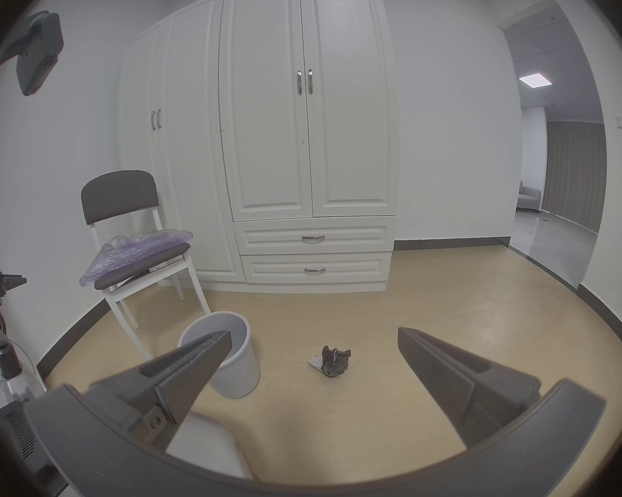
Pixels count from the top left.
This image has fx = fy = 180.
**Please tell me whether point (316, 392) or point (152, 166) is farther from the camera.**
point (152, 166)

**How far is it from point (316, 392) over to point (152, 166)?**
131.7 cm

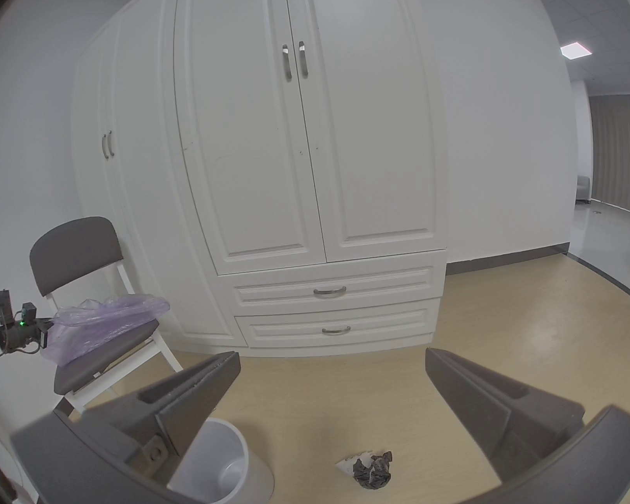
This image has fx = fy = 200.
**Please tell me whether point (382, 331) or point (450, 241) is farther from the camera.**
point (450, 241)

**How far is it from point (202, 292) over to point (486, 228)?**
163.2 cm

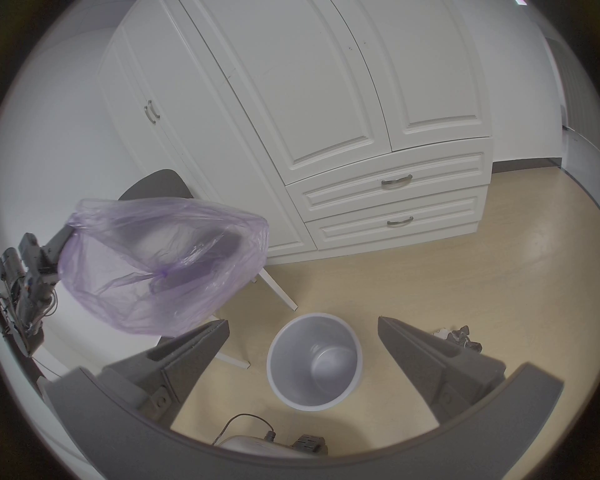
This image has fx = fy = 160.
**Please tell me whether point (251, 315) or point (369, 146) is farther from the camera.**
point (251, 315)

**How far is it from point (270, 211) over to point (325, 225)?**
25.4 cm

